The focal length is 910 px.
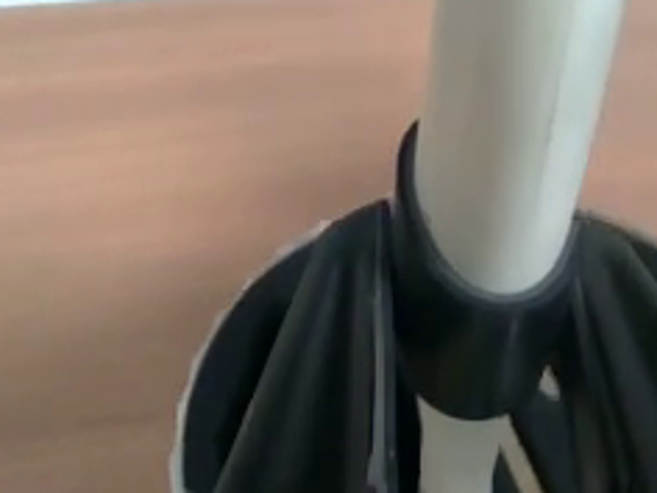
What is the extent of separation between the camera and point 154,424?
0.39m

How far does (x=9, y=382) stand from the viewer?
397 millimetres

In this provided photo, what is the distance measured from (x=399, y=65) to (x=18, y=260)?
0.26 m

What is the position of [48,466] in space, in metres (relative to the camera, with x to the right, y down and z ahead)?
(-0.111, 0.089, 0.369)

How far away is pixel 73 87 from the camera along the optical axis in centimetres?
54.0

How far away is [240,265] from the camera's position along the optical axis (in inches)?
17.66

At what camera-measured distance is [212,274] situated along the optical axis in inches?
17.47

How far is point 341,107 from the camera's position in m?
0.54

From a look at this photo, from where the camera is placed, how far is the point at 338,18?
1.981 ft

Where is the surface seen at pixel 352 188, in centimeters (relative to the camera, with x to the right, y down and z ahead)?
(1.4, -3.1, 48.9)

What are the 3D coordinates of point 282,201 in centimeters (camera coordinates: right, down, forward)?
(-2.3, -2.3, 48.1)

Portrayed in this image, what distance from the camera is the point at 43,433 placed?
0.38 meters

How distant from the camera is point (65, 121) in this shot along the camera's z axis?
0.52 m
